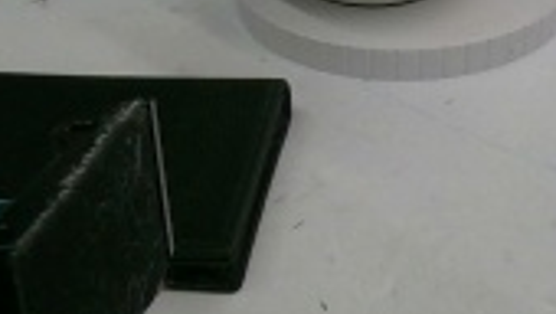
the surface at [485, 260] depth value ... 21.9 centimeters
d(the surface at [230, 67], the surface at [436, 178]) ... 11.4 centimeters
point-to-point distance the surface at [44, 21]–the surface at [53, 210] ... 31.4 centimeters
camera-to-surface at [230, 67] distance ... 32.0 centimeters
the surface at [266, 24] camera depth ... 32.6 centimeters
